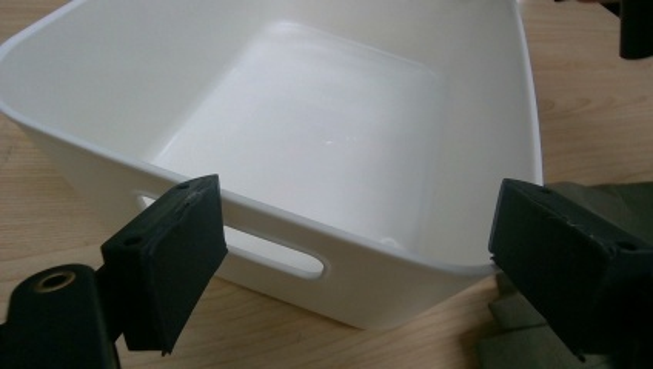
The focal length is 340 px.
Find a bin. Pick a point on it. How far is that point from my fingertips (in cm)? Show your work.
Where the fingertips would meet: pixel (355, 206), depth ~ 11.4 cm
Bin: pixel (324, 146), depth ~ 24.5 cm
Forward = object depth - fingertip depth = 24.5 - 11.4 = 13.1 cm
Right of the fingertips ~ -1.1 cm
Down from the fingertips ~ -3.5 cm
Distance = sqrt(forward**2 + right**2 + down**2) = sqrt(13.1**2 + (-1.1)**2 + (-3.5)**2) = 13.6 cm
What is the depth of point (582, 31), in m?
0.45
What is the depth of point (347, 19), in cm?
32.2
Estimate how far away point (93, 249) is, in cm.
17.5
